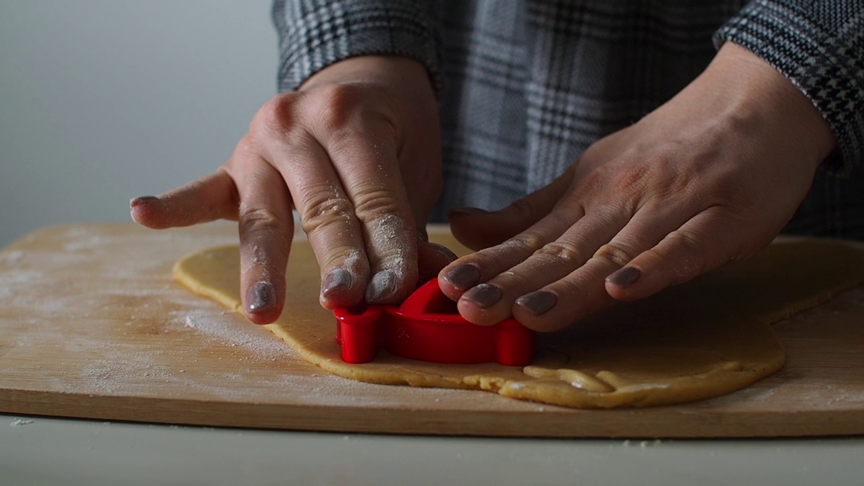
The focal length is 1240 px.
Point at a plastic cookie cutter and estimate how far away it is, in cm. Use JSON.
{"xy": [430, 333], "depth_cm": 52.1}
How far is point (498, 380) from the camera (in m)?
0.501
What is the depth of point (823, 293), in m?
0.614
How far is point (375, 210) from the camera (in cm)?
55.8
